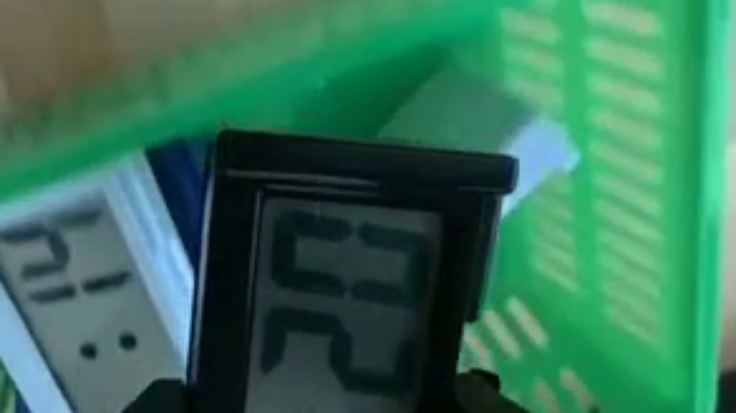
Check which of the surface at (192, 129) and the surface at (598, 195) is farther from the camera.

The surface at (598, 195).

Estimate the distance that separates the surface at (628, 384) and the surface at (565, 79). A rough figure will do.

Approximately 7 centimeters.

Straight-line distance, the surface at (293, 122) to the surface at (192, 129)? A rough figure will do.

Approximately 6 centimeters.

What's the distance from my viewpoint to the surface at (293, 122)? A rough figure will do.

Approximately 18 centimeters.

